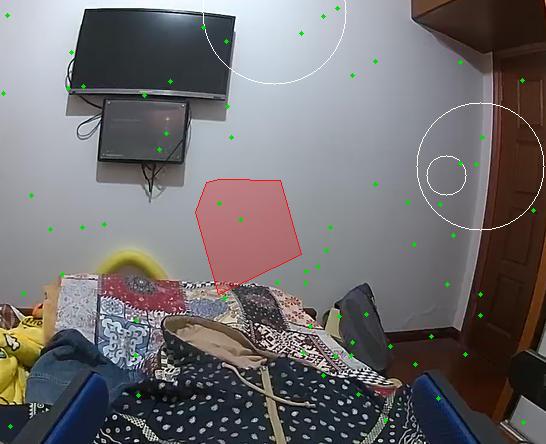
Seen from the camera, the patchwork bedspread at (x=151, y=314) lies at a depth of 0.88 m.
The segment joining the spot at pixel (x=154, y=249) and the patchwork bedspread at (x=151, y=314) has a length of 0.82 m.
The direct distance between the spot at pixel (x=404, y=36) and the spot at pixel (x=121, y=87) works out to 1.66 m.
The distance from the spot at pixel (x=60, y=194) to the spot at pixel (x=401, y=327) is 2.15 m.
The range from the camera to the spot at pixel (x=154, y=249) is 1.65 m.
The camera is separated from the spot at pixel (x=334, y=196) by 1.92 m.
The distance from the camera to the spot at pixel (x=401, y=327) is 2.22 m.
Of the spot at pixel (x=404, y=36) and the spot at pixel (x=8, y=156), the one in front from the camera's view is the spot at pixel (x=8, y=156).
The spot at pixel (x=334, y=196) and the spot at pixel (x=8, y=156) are 1.66 m apart.
